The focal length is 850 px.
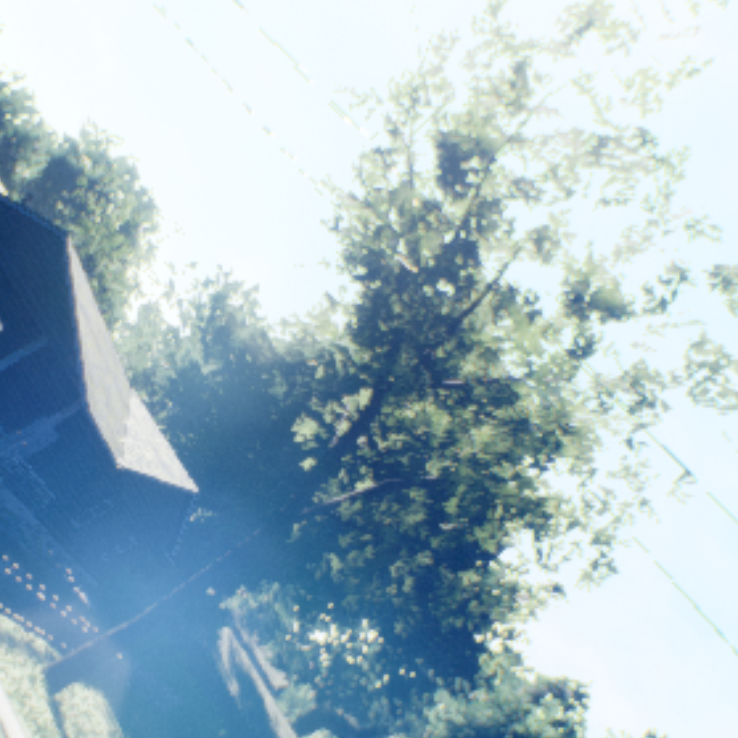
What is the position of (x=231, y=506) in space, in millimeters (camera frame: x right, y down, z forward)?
(-7962, 7857, 46722)

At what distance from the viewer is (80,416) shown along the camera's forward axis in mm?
28388

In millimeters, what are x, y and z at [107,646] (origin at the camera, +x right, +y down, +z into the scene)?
(-6595, 7012, 19825)

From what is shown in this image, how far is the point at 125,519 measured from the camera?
3180 cm

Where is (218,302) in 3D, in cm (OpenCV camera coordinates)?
(-903, -368, 4891)

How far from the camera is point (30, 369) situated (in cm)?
2908

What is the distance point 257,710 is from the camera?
54.3 meters

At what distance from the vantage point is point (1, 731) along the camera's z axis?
13.1 metres

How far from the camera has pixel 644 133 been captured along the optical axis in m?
19.3

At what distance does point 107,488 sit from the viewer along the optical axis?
28.5 meters

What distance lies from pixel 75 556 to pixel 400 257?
56.9 feet

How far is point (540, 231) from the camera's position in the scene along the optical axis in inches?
818

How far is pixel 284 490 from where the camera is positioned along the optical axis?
152 ft
